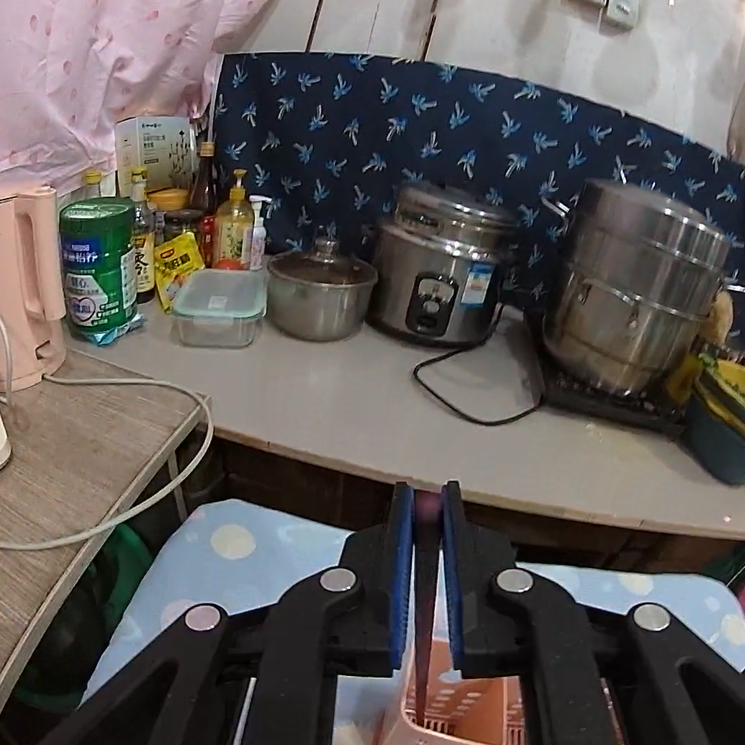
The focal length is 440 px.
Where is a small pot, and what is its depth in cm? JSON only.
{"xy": [319, 290], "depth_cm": 66.0}
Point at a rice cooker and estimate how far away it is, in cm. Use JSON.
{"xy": [441, 272], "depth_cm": 69.3}
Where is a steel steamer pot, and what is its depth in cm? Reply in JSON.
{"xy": [635, 294], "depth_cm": 59.1}
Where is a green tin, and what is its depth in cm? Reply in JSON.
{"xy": [96, 265], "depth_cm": 48.4}
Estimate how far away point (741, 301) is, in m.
0.829
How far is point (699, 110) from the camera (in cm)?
81.5
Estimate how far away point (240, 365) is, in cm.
60.4
